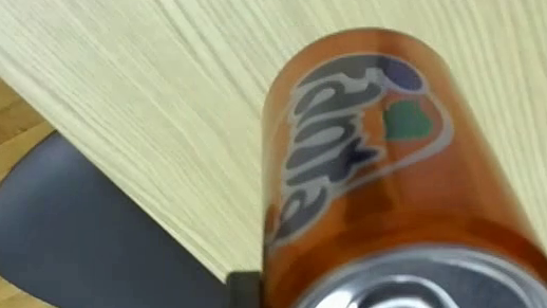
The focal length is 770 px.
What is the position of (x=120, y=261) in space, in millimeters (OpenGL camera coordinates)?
(-190, -134, -947)

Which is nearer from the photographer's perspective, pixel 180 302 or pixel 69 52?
pixel 69 52

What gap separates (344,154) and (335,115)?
16mm

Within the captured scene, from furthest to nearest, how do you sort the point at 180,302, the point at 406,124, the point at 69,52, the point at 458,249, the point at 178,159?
1. the point at 180,302
2. the point at 178,159
3. the point at 69,52
4. the point at 406,124
5. the point at 458,249

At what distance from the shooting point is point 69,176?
2.756 feet

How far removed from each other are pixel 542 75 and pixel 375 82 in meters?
0.38

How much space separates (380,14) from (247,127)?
0.11m

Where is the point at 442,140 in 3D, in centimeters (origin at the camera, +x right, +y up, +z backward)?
(3.4, 0.3, -15.9)

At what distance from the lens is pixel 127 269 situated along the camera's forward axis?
37.72 inches

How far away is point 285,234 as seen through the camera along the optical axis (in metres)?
0.15

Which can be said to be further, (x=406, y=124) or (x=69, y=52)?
(x=69, y=52)

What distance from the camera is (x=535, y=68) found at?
519mm

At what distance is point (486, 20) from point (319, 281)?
1.258ft

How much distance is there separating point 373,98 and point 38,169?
0.71 m

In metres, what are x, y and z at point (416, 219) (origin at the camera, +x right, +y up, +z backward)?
(0.025, -0.012, -0.135)

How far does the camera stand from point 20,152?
1.37m

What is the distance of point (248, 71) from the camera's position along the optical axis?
0.47m

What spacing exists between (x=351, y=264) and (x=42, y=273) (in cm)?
86.1

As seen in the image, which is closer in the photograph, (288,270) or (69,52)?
(288,270)

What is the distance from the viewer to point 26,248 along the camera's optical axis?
0.89 m

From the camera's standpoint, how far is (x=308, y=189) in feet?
0.51

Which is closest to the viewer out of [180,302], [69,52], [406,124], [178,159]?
[406,124]

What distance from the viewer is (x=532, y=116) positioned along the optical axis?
1.798ft
